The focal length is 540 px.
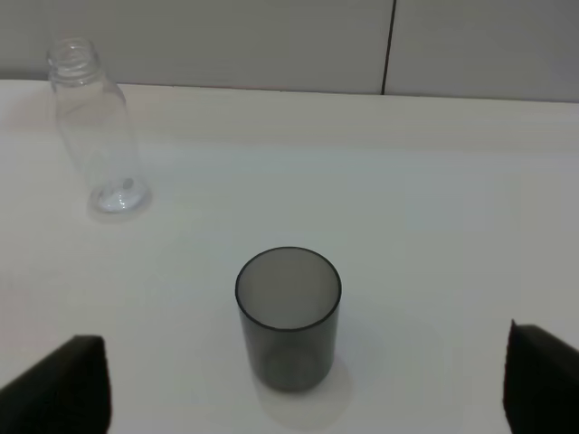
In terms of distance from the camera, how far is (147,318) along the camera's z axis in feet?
1.49

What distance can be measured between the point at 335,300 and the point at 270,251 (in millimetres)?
55

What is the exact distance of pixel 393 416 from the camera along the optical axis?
39.0 cm

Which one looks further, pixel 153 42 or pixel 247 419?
pixel 153 42

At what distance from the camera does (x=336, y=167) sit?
23.05 inches

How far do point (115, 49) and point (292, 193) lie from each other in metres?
0.30

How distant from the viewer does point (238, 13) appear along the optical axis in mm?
624

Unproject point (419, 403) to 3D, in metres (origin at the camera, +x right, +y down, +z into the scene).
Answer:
(0.095, 0.132, 0.396)

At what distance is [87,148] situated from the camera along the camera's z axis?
1.602 ft

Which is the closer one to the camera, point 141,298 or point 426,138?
point 141,298

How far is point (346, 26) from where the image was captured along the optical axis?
62.6 cm

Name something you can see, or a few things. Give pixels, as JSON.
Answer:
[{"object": "grey tumbler", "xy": [288, 316]}]

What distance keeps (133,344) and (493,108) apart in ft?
1.60

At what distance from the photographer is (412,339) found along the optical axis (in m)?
0.43

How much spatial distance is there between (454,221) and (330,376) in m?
0.20

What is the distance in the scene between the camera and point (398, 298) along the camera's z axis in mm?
462

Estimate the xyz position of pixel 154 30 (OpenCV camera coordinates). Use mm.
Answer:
(-157, -225, 648)

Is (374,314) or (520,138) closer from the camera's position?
(374,314)
